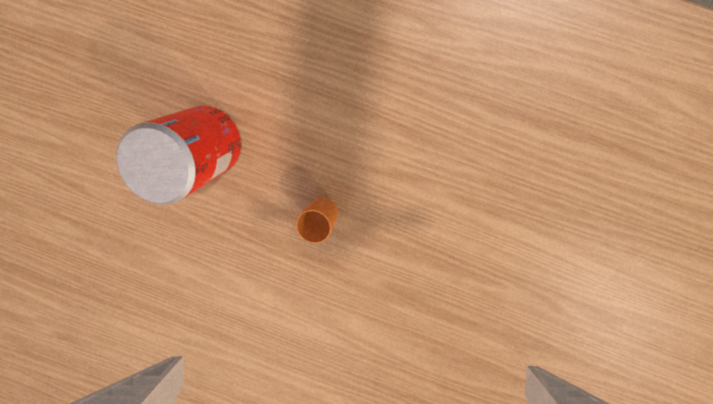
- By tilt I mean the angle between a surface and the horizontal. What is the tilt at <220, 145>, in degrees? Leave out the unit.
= 90
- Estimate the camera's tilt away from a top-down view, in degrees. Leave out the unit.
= 22
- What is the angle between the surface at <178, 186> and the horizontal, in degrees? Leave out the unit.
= 0
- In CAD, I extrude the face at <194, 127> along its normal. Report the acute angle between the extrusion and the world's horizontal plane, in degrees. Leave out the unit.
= 0
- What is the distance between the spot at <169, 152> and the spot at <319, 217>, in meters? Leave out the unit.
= 0.17
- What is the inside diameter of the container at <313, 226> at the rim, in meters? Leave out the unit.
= 0.03
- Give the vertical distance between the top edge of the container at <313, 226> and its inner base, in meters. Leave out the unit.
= 0.04
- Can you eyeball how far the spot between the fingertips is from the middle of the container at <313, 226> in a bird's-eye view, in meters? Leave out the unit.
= 0.14
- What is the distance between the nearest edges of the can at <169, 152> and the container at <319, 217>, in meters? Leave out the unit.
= 0.09
